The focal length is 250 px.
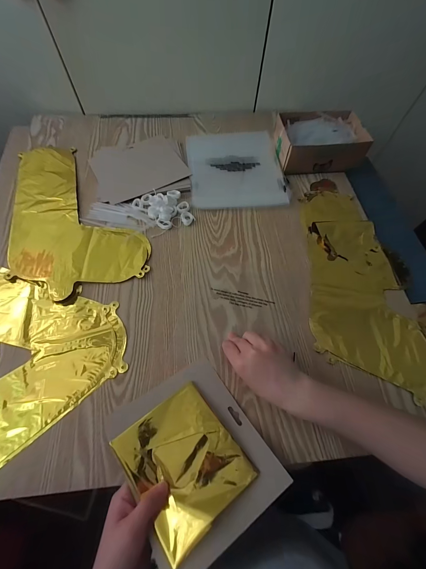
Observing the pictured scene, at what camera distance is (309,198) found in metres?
0.561

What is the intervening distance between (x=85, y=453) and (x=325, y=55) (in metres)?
1.182

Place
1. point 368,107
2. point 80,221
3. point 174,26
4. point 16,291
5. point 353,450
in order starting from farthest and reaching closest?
point 368,107 > point 174,26 > point 80,221 > point 16,291 > point 353,450

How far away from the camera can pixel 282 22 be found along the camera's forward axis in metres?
0.792

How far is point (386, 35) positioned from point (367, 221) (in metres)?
0.592

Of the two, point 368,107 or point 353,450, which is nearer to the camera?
point 353,450

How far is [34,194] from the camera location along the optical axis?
0.533 metres

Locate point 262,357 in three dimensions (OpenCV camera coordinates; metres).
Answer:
(0.063, 0.094, 0.321)

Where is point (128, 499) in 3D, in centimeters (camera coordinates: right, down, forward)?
(-9.7, 24.8, 28.7)

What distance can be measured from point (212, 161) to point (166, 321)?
393 mm

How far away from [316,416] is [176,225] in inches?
15.91

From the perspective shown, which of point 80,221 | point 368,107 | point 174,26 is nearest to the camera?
point 80,221

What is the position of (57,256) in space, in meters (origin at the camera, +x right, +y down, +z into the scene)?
(-0.292, -0.052, 0.467)

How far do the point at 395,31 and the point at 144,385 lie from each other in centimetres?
106.2

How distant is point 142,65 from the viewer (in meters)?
0.612

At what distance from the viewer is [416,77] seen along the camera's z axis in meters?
0.695

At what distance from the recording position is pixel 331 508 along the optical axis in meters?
0.481

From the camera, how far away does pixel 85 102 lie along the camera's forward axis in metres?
0.646

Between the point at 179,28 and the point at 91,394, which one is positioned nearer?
the point at 91,394

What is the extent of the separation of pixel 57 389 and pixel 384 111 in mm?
1101

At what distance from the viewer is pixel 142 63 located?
2.001 feet

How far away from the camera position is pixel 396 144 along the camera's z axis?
3.866ft

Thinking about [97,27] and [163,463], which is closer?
[163,463]
